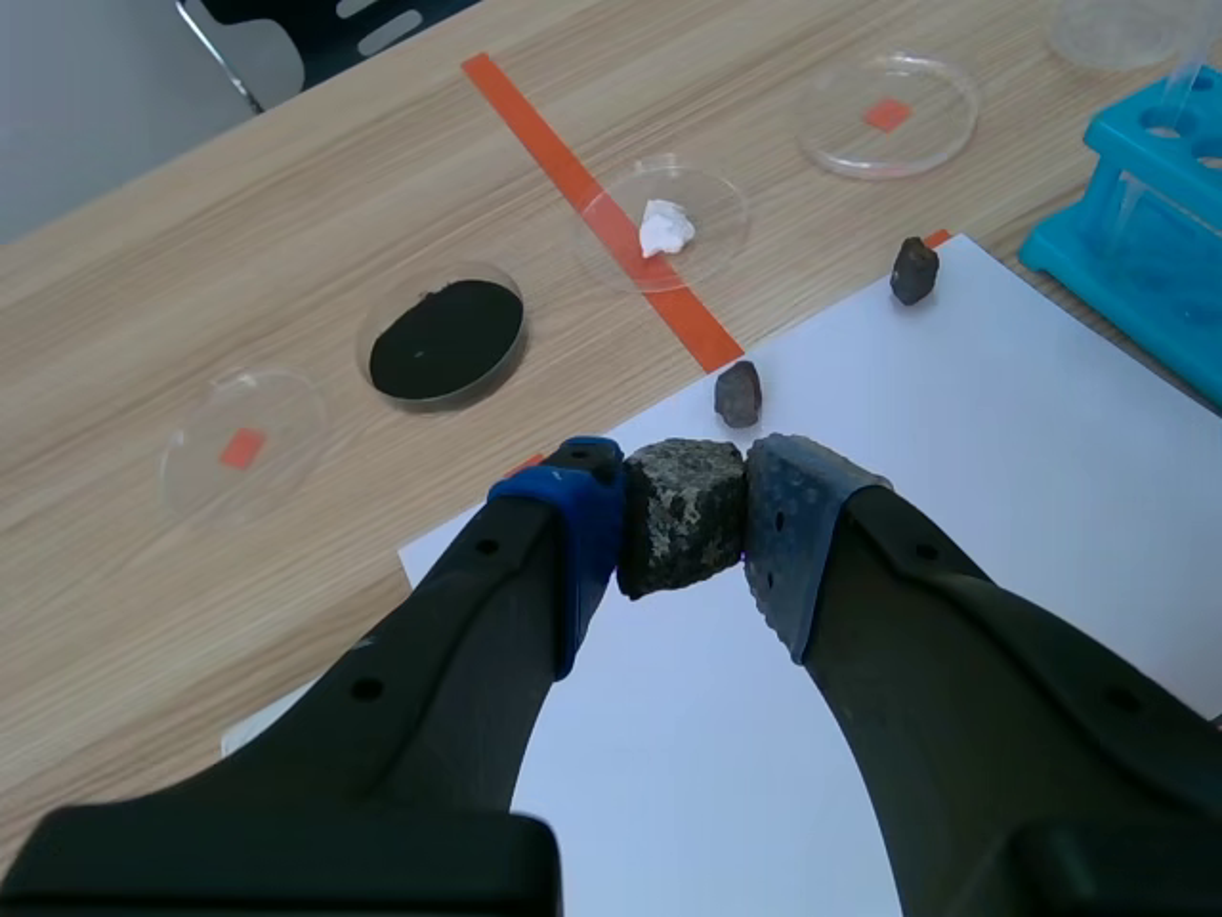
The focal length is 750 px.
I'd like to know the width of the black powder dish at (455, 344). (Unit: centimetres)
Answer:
8.2 centimetres
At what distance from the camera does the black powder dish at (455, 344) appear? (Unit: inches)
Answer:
14.7 inches
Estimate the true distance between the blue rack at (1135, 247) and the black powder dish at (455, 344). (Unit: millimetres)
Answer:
299 millimetres
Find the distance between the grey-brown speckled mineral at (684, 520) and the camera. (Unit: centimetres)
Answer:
13.8 centimetres
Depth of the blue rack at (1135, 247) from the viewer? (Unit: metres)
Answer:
0.297 metres
